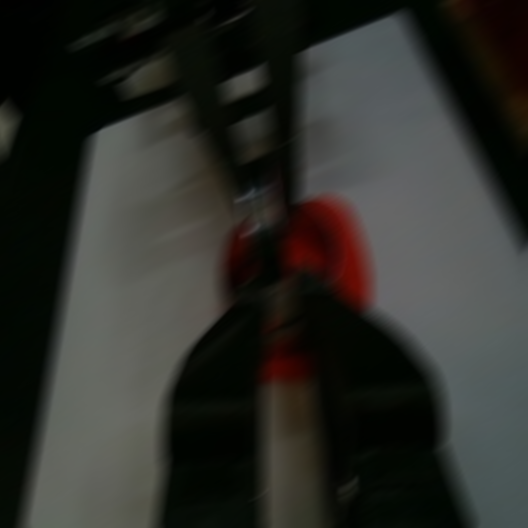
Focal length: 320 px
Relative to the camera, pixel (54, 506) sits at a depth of 0.17 meters.
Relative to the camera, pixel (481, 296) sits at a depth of 0.16 meters.
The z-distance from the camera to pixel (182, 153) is 0.25 meters.
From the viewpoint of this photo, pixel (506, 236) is 0.17 meters away.
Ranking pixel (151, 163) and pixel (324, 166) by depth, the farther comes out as pixel (151, 163).
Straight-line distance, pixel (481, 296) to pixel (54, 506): 0.24 meters.
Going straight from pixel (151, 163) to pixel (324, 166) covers 0.14 meters.
